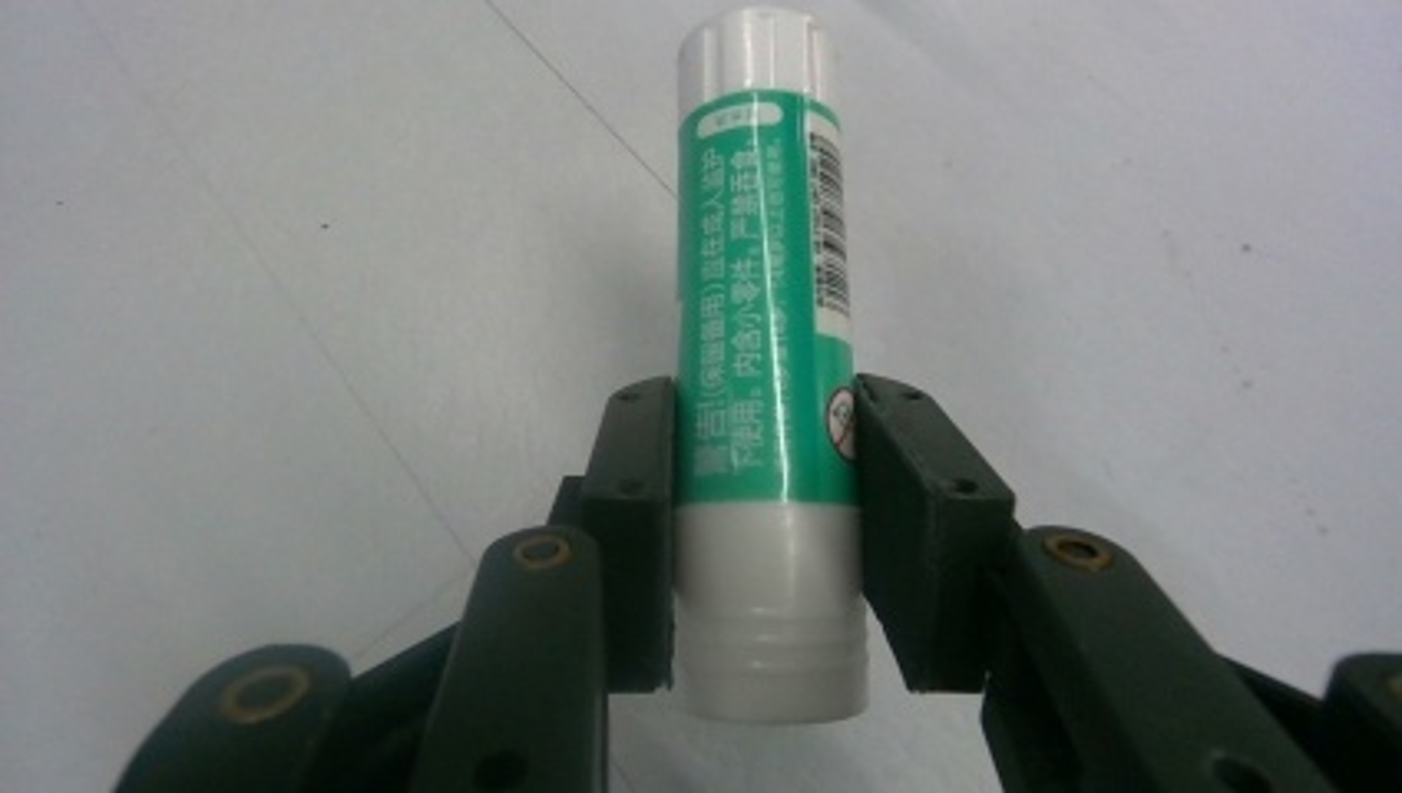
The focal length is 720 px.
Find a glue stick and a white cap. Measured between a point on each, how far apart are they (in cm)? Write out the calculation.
Glue stick: pixel (772, 612), depth ≈ 8.0 cm
White cap: pixel (762, 47), depth ≈ 9.4 cm
Gap in the image plane ≈ 7.0 cm
Depth gap = 9.4 − 8.0 = 1.4 cm
Distance = √(gap in the image plane² + depth gap²) = √(7.0² + 1.4²) = 7.1 cm
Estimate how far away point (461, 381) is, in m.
0.17
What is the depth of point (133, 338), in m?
0.18
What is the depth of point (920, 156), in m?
0.19
